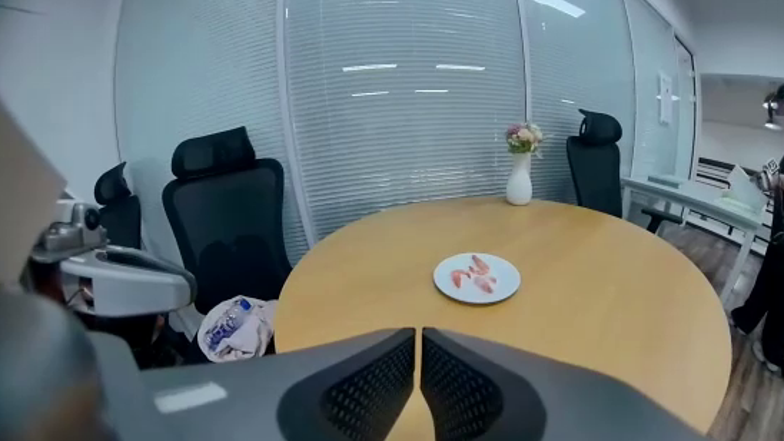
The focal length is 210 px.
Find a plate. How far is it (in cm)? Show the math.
Pixel: (507, 278)
Edge pixels: (434, 278), (520, 278)
Size in pixels = 520 - 434 = 86 px
True size ~ 15.2 cm
Distance from the camera = focal length * true size / size in pixels = 210 * 15.2 / 86 = 37.1 cm
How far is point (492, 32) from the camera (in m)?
0.787
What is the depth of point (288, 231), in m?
0.905
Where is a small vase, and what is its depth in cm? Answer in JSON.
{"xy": [520, 181], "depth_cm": 77.5}
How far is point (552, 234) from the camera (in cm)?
52.4
